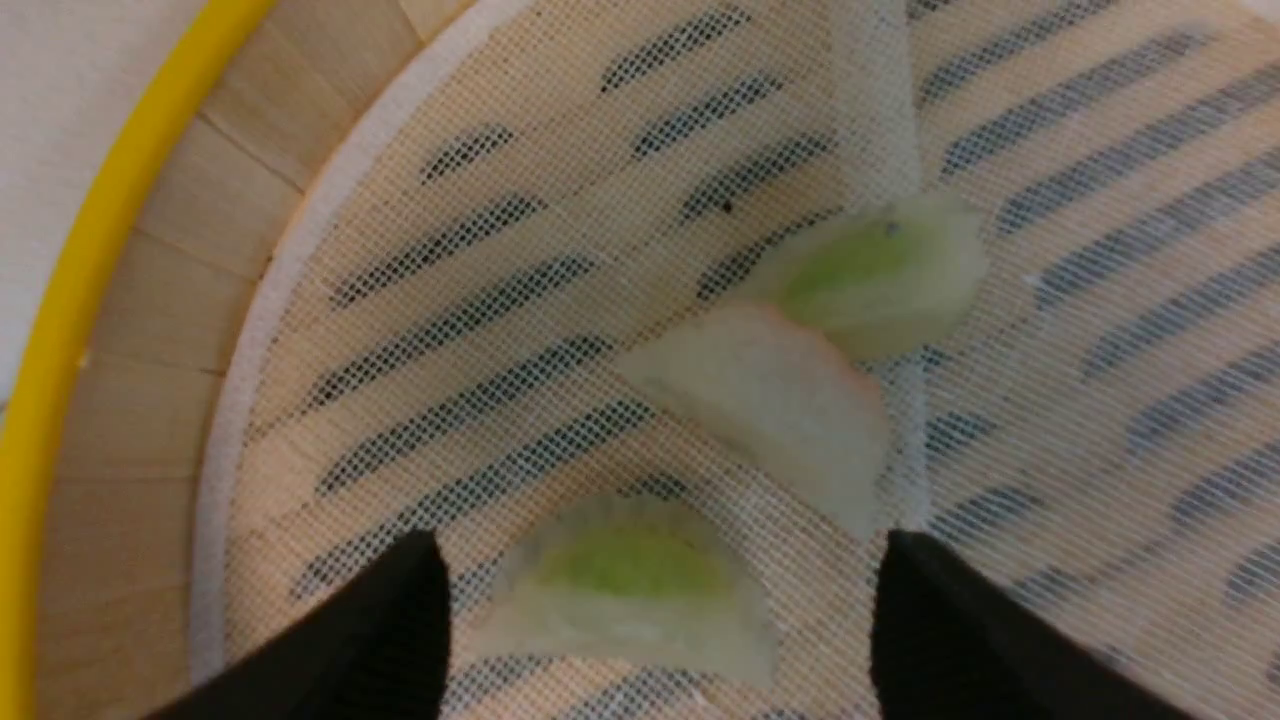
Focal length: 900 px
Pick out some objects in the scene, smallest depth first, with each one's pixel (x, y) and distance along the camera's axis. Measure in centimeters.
- green and white vegetable piece: [642, 579], 14.1 cm
- green and white vegetable piece: [772, 390], 14.6 cm
- green and white vegetable piece: [896, 278], 14.7 cm
- yellow-rimmed steamer basket: [346, 277], 15.2 cm

